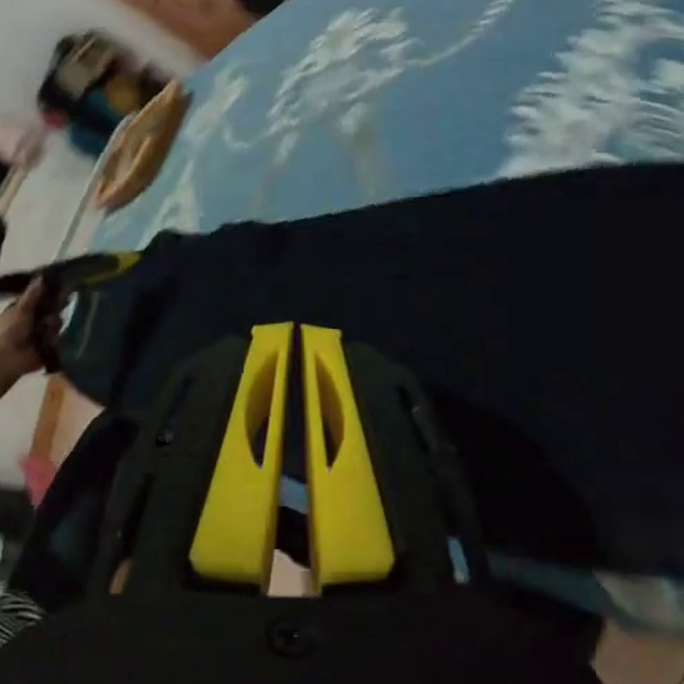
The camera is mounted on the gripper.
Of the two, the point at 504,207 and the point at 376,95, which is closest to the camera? the point at 504,207
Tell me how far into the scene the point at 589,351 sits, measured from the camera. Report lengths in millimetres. 183 mm
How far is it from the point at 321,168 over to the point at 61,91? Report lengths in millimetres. 3013 mm
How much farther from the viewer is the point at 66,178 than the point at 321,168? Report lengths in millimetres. 2160 mm
